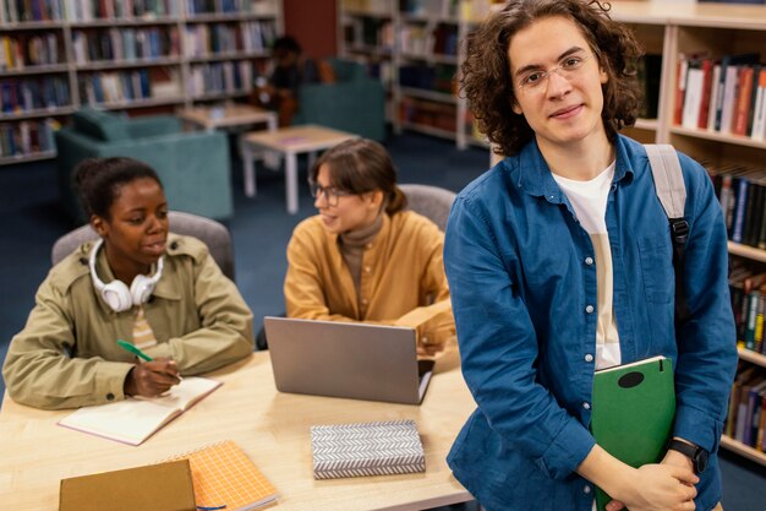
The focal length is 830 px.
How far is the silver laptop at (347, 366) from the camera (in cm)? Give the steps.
Edge pixels: (269, 353), (432, 368)
Actual size ≈ 36.8 cm
Size in pixels = √((432 − 269)² + (368 − 353)²) = 164 px
Depth = focal length × actual size ÷ size in pixels = 830 × 36.8 ÷ 164 = 186.2 cm
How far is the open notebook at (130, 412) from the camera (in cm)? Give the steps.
Edge pixels: (62, 426), (220, 381)
Actual size ≈ 37.0 cm
Size in pixels = √((220 − 62)² + (426 − 381)²) = 164 px
Depth = focal length × actual size ÷ size in pixels = 830 × 37.0 ÷ 164 = 187.3 cm
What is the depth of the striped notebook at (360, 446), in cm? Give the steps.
Edge pixels: (312, 454), (423, 446)
Actual size ≈ 22.3 cm
Size in pixels = √((423 − 312)² + (454 − 446)²) = 111 px
Depth = focal length × actual size ÷ size in pixels = 830 × 22.3 ÷ 111 = 166.7 cm
